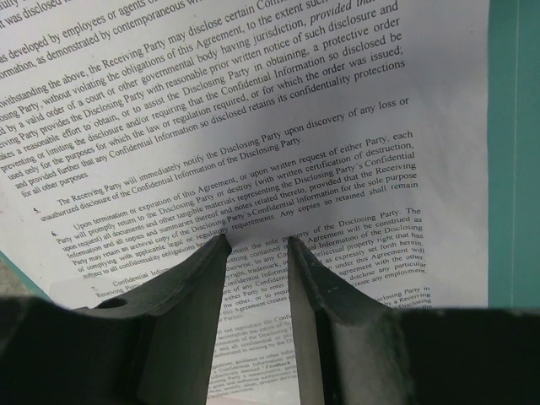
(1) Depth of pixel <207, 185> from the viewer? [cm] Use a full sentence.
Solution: Along the camera's viewing axis, pixel <207, 185> is 14.0 cm out.
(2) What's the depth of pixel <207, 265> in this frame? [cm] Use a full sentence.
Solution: Relative to the camera, pixel <207, 265> sits at a depth of 10.7 cm.
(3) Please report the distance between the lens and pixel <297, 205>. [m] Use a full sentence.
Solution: Pixel <297, 205> lies at roughly 0.143 m from the camera.
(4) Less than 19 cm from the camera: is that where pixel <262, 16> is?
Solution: Yes
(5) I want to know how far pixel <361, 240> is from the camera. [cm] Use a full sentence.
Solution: From the viewpoint of this photo, pixel <361, 240> is 15.1 cm away.
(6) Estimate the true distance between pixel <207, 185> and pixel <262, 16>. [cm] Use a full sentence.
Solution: Between pixel <207, 185> and pixel <262, 16>, the distance is 6.7 cm.
